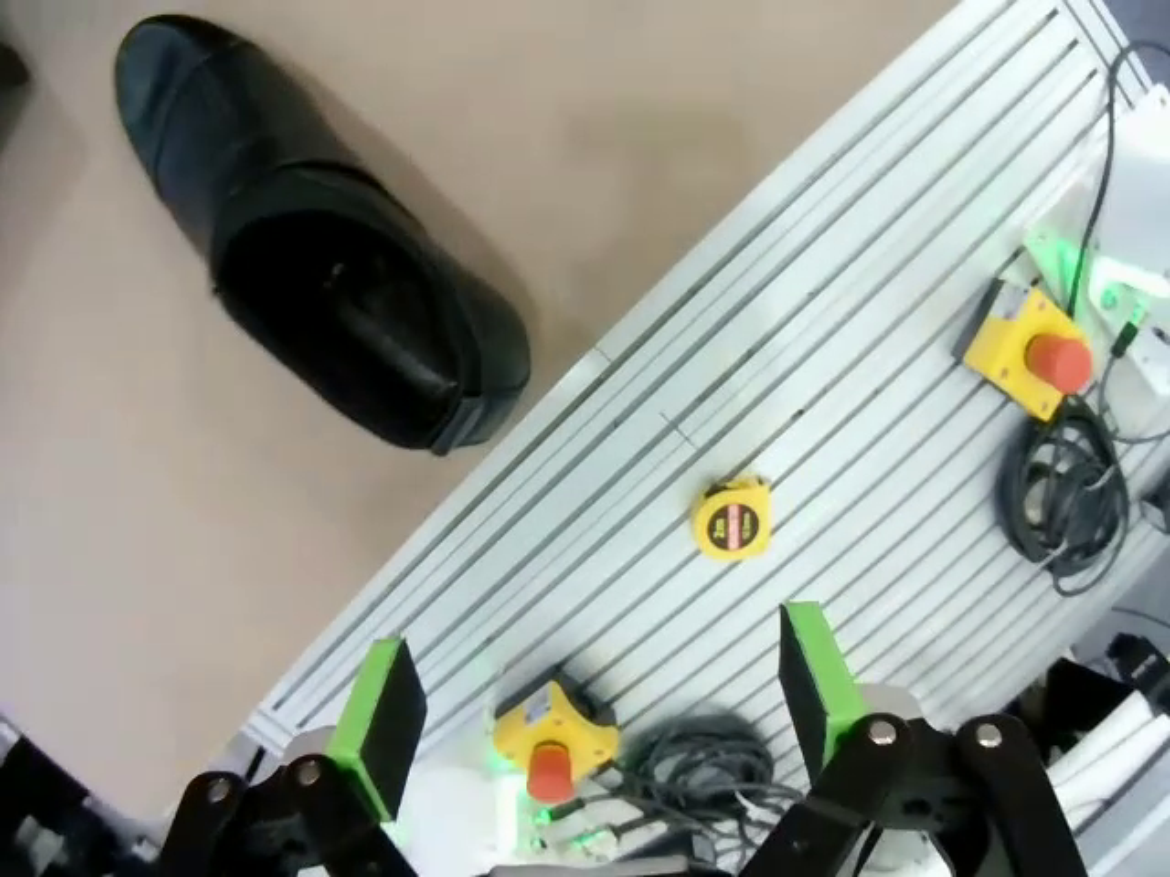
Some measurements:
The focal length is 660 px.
Query: Check whether the yellow tape measure at x=733, y=512 measures more than 12 centimeters from side to side.
Result: no
Query: need distance the yellow tape measure at x=733, y=512 to the shoe at x=322, y=265
Reply in plain English.
Result: I'd say 34.2 centimeters.
